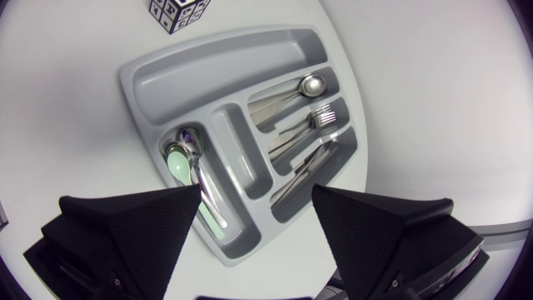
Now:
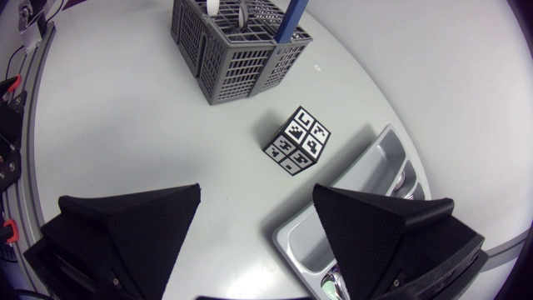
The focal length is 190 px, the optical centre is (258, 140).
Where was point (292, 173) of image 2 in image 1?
[169, 31]
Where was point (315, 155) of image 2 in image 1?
[182, 4]
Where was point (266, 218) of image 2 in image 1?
[127, 66]
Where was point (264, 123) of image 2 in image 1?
out of view
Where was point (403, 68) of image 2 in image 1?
out of view
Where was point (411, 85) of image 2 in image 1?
[363, 15]
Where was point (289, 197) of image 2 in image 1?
[158, 51]
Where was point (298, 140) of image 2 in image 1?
out of view
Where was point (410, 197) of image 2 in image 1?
[331, 113]
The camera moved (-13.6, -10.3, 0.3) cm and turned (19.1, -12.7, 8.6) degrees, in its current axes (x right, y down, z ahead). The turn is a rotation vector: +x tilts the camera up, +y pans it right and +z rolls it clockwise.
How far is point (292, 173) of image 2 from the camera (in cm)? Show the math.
Same point in image 1: (169, 31)
Lens distortion: too large to triangulate
Depth by eye ≈ 26.9 cm
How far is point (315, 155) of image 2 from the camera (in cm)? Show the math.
Same point in image 1: (182, 4)
Lens distortion: too large to triangulate
Depth by eye ≈ 22.8 cm
